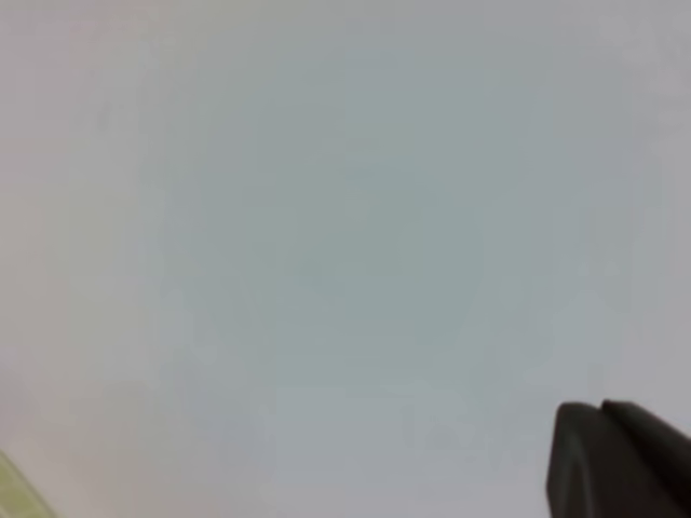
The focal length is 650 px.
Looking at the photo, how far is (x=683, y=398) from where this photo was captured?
0.914ft
